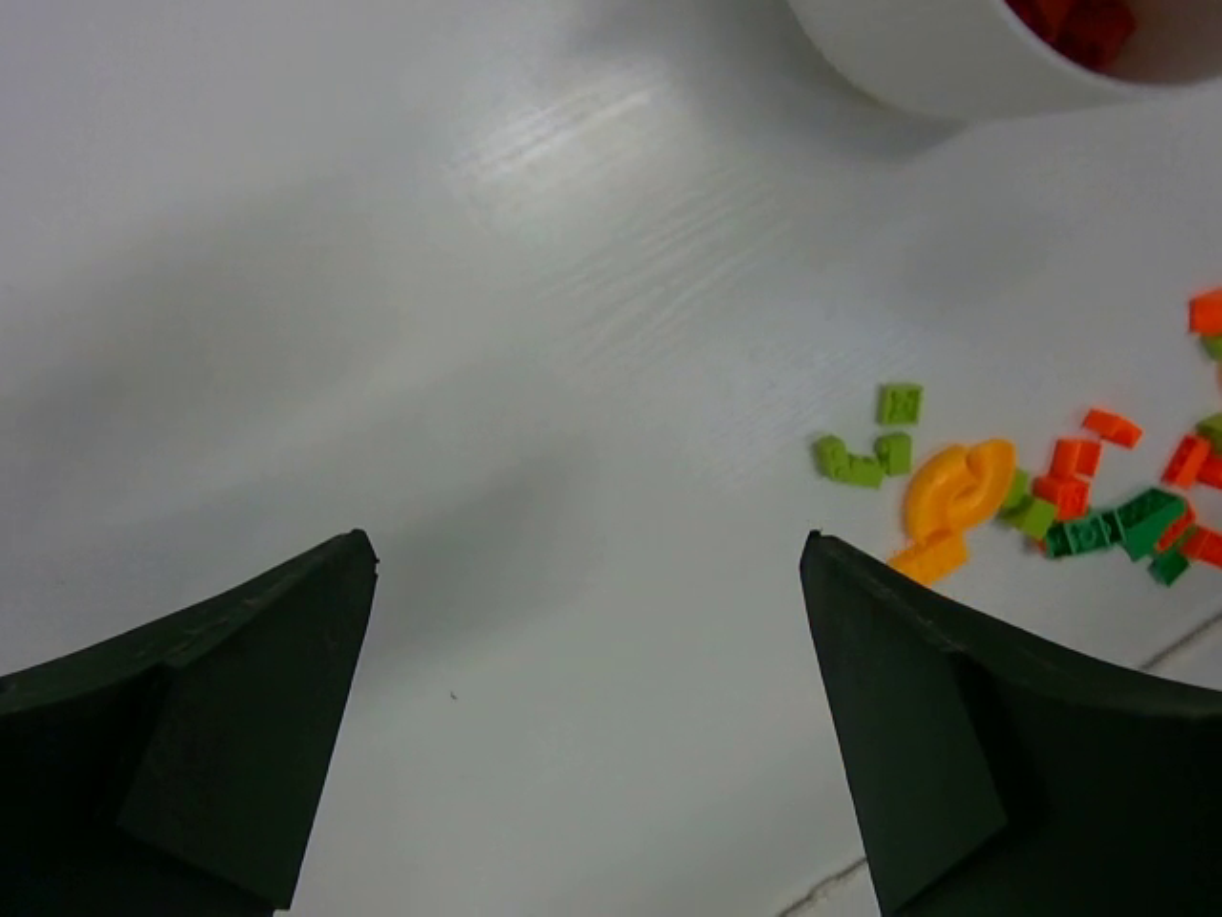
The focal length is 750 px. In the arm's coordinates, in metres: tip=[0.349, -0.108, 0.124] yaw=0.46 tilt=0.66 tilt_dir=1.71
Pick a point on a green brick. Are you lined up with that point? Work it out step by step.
Green brick: pixel (902, 400)
Where the gripper would land if lowered vertically: (518, 434)
Offset right in the image ≈ 0.150 m
Offset up in the image ≈ 0.004 m
Image right, in the arm's axes = (cos(yaw), sin(yaw)) = (cos(0.46), sin(0.46)) = (0.896, 0.444)
Image up, in the arm's axes = (-sin(yaw), cos(yaw)) = (-0.444, 0.896)
Move = offset right * image right + offset up * image up = 0.150 * (0.896, 0.444) + 0.004 * (-0.444, 0.896) = (0.133, 0.070) m
Goal = tip + move = (0.349, -0.108) + (0.133, 0.070) = (0.482, -0.038) m
Distance to move = sqrt(0.133^2 + 0.070^2) = 0.150 m
Lined up (within 0.02 m)? 0.150 >= 0.02, so no
